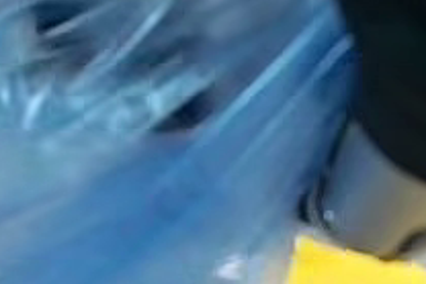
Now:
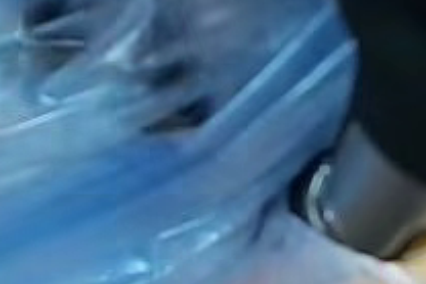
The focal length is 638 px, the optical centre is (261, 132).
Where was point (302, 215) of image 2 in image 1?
on the gripper
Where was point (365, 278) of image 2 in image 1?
out of view
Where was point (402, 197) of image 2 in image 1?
on the gripper
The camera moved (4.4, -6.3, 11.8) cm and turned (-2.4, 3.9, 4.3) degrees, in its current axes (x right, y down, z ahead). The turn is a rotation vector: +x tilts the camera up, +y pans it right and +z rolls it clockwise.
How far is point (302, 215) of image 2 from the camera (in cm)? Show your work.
Same point in image 1: it moves with the camera, so can't triangulate
Depth: about 11.6 cm
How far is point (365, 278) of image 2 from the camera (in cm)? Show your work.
Same point in image 1: out of view, so can't triangulate
Depth: about 14.2 cm
